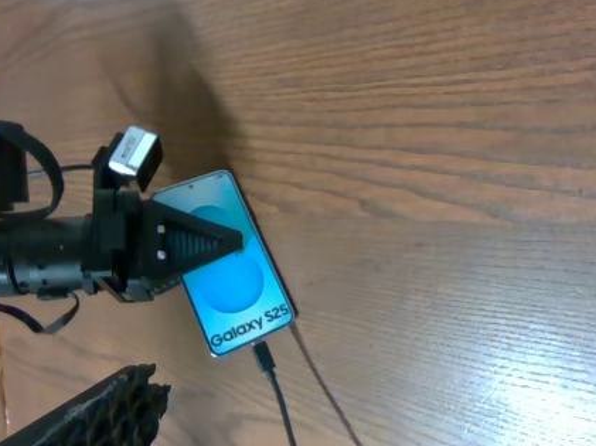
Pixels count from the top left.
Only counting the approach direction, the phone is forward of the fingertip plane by 24.1 cm.
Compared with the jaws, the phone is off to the left.
